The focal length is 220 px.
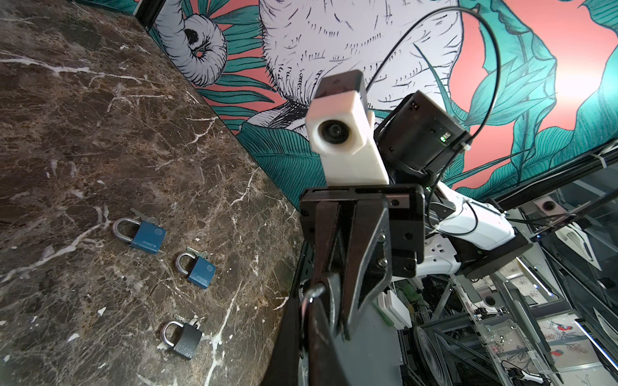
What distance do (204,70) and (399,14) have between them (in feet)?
1.782

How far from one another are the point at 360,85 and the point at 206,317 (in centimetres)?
36.4

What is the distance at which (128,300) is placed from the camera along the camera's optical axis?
0.886 feet

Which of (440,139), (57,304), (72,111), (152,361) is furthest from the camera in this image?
(72,111)

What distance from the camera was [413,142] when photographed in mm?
209

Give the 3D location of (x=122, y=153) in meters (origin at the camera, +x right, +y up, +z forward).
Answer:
(-0.295, 0.049, 0.356)

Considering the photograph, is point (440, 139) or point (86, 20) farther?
point (86, 20)

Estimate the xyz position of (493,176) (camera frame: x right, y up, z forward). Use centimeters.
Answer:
(55.1, 2.5, 62.3)

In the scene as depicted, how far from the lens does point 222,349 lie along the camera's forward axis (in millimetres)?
326

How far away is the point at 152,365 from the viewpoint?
0.258 metres

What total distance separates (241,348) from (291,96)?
0.570 m

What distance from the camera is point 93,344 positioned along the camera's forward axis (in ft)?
0.756

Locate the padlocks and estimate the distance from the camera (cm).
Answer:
[147, 235], 31.2 cm

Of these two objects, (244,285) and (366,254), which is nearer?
(366,254)

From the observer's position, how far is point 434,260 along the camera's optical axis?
1.370 ft

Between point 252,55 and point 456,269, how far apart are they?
26.92 inches

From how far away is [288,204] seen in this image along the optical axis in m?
0.681

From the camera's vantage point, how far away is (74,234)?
262 mm
